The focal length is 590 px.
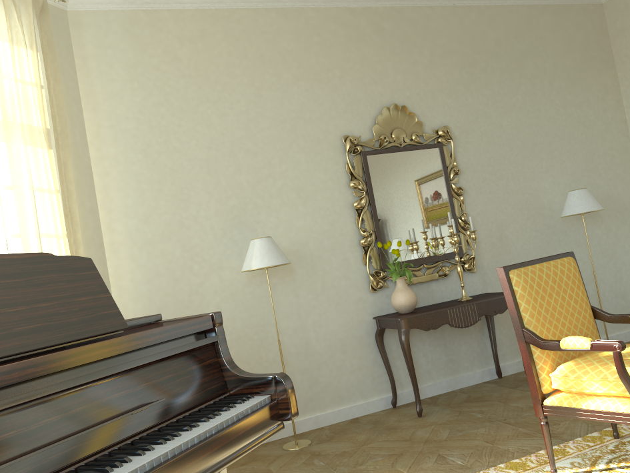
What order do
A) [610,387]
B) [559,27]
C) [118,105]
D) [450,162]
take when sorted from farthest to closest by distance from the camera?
[559,27]
[450,162]
[118,105]
[610,387]

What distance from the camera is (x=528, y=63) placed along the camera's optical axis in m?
5.85

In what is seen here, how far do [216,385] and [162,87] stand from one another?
3189 mm

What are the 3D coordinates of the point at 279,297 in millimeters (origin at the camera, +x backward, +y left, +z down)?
(-4755, 289, 493)

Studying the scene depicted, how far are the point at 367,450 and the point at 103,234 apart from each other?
2.43 metres

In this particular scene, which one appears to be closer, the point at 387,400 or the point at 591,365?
the point at 591,365

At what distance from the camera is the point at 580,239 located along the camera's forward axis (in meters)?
5.82

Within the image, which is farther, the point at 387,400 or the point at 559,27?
the point at 559,27

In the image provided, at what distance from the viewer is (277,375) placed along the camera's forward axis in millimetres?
2032

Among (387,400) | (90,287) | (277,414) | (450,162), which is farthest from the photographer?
(450,162)

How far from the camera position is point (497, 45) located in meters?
5.75

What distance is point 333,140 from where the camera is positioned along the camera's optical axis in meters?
5.06

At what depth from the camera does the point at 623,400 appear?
8.74ft

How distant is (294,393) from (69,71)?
340 centimetres

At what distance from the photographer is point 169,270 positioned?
450cm

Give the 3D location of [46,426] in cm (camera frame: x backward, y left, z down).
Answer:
(-146, 66, 47)

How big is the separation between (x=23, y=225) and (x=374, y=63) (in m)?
3.20

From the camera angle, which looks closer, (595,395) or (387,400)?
(595,395)

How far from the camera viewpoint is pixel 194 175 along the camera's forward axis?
183 inches

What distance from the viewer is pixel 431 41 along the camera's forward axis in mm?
5506

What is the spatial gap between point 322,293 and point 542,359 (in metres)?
2.18

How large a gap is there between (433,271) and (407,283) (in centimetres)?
27

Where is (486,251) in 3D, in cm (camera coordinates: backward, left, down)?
(-544, -158, 14)
